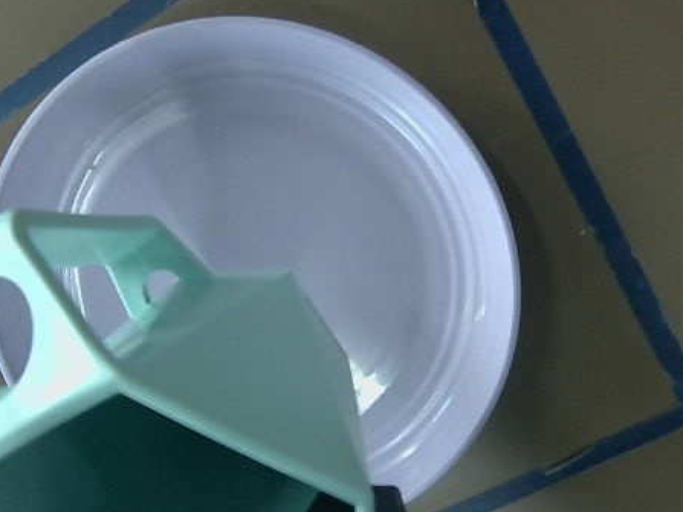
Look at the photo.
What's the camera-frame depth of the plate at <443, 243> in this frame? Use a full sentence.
The camera is separated from the plate at <443, 243> by 10.2 inches.

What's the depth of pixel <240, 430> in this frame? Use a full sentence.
The camera is separated from pixel <240, 430> by 5.4 inches.

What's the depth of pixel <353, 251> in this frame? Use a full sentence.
The camera is separated from pixel <353, 251> by 10.5 inches.

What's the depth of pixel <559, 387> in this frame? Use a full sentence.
The camera is separated from pixel <559, 387> by 11.0 inches.

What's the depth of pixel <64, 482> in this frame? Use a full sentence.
The camera is separated from pixel <64, 482> by 6.7 inches.

